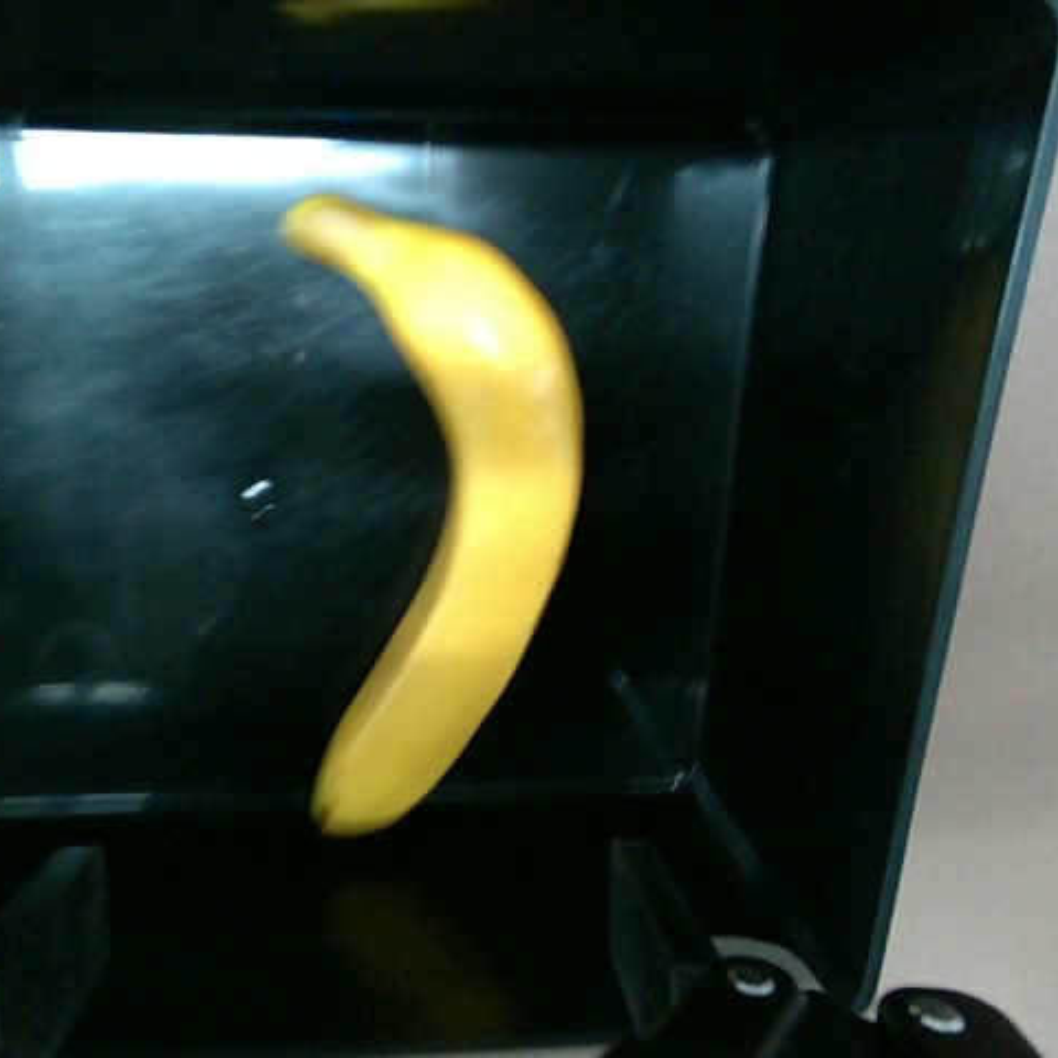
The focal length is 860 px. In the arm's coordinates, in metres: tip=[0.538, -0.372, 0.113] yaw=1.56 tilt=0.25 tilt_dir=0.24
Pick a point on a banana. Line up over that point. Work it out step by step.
Banana: at (477, 508)
Where the gripper would land: (361, 611)
Gap right in the image ≈ 0.034 m
Gap up in the image ≈ 0.044 m
Image right, in the arm's axes = (cos(yaw), sin(yaw)) = (cos(1.56), sin(1.56)) = (0.011, 1.000)
Image up, in the arm's axes = (-sin(yaw), cos(yaw)) = (-1.000, 0.011)
Move = gap right · image right + gap up · image up = 0.034 · (0.011, 1.000) + 0.044 · (-1.000, 0.011) = (-0.044, 0.034) m
Target = tip + move = (0.538, -0.372) + (-0.044, 0.034) = (0.494, -0.338) m
Distance to move = √((-0.044)² + 0.034²) = 0.056 m
Lined up before the move (within 0.02 m)? 0.056 ≥ 0.02, so no
